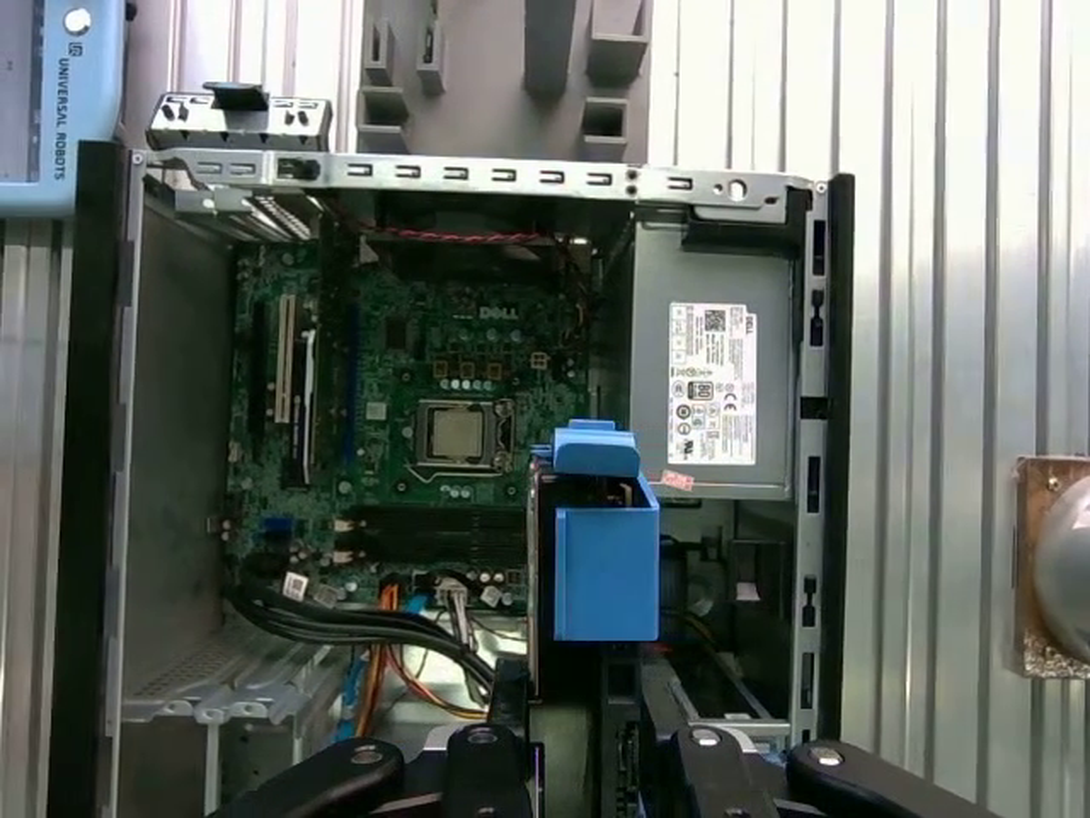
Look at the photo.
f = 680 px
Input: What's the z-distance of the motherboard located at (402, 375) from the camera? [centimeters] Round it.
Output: That's 46 cm.
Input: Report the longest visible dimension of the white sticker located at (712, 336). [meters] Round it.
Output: Probably 0.08 m.
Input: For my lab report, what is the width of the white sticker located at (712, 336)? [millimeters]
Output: Around 42 mm across.
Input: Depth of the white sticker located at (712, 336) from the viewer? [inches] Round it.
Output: Somewhere near 13 in.
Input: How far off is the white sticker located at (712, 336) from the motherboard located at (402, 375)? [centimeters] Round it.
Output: Best guess: 22 cm.
